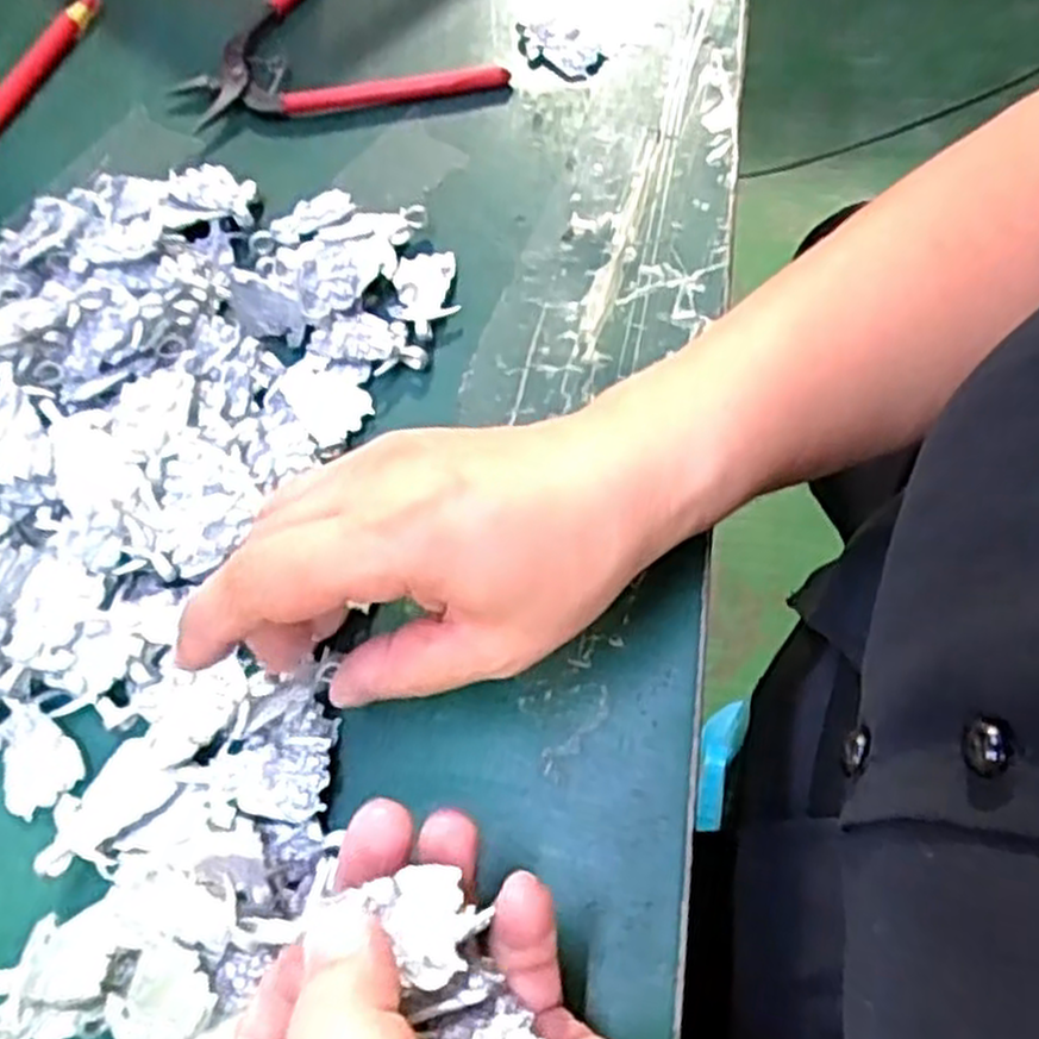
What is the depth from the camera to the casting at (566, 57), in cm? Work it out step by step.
Opposite edges: (516, 44), (607, 57)
True size across the view ≈ 4.2 cm
Apparent size = √((607 − 516)² + (57 − 44)²) = 92 px
Focal length ≈ 940 px
Distance = focal length × true size ÷ apparent size = 940 × 4.2 ÷ 92 = 42.9 cm
